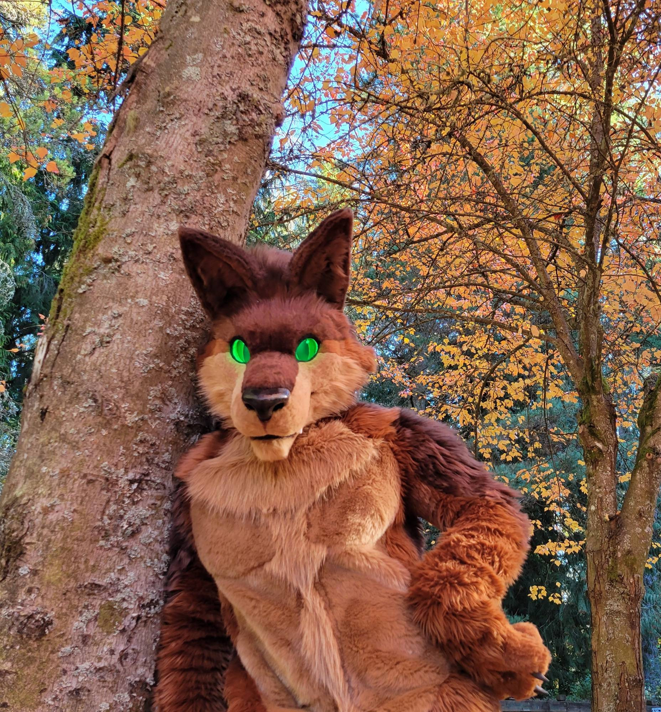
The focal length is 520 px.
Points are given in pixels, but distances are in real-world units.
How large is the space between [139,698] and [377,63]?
15.3 ft

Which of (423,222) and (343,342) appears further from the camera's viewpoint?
(423,222)

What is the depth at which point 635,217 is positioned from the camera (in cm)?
467

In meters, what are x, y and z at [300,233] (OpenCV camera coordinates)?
(-0.34, -1.42, 6.00)

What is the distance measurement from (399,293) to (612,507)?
9.22ft

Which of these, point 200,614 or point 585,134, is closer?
point 200,614

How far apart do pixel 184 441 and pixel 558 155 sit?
18.2 feet

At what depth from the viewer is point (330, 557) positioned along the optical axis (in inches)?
45.1

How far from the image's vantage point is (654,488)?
13.2ft

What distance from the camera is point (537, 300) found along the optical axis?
5543 mm

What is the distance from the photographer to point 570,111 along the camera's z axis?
422 cm

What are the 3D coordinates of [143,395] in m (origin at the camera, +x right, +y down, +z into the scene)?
(-0.45, 0.10, 1.25)

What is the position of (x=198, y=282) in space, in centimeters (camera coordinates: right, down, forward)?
(-32, -18, 127)

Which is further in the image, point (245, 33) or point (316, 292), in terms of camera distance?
point (245, 33)

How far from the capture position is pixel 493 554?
3.65ft

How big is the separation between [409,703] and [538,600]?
1109 centimetres

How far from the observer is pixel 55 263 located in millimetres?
12023

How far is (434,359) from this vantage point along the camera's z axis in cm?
1215

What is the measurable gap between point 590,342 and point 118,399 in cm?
431

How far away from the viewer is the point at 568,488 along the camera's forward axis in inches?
343

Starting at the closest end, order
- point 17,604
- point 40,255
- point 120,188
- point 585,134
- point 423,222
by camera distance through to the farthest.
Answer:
point 17,604 < point 120,188 < point 585,134 < point 423,222 < point 40,255

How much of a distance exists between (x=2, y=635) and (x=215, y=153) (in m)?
1.28

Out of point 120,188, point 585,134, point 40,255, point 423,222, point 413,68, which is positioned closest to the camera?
point 120,188
